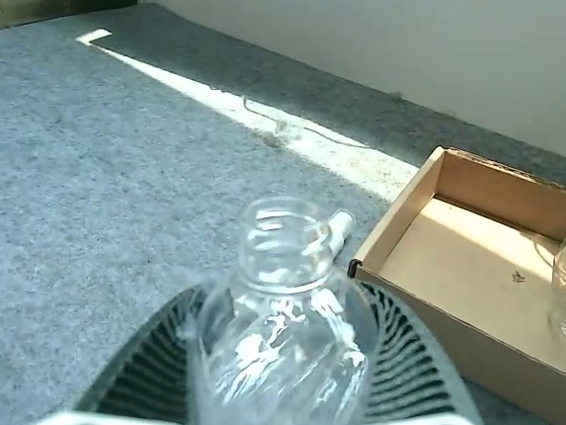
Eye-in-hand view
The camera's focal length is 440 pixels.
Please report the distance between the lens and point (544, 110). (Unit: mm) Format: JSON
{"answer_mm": 400}
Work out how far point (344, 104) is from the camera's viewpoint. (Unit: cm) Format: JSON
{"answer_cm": 46.8}
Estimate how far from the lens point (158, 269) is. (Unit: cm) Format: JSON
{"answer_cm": 27.8}
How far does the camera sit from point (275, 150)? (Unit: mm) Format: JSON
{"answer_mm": 391}
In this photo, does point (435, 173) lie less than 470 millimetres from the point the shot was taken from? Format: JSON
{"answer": true}
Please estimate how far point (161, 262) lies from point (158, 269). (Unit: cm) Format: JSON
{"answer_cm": 0.6}
